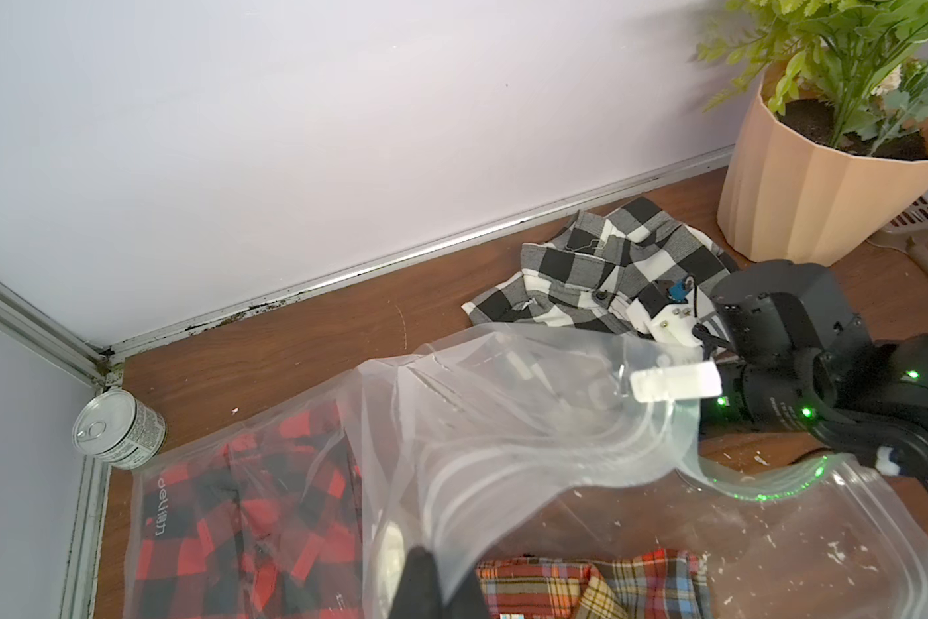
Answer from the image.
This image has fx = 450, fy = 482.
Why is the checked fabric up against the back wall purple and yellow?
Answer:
It isn't purple and yellow; the checked fabric by the back wall is black, white and grey.
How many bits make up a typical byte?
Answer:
Eight bits
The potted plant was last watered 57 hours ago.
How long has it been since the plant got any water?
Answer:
It has been 57 hours since the plant was last watered.
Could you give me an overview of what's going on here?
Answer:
A clear plastic zip bag is being held open over a wooden surface, with a black robot arm reaching in from the right. Plaid fabrics lie around and beneath the plastic, including one in red and black on the left. A metal can sits in the left corner and a potted plant stands at the upper right.
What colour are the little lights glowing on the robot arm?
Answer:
The little lights are green.
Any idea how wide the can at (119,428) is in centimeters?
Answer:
about 9.6 cm
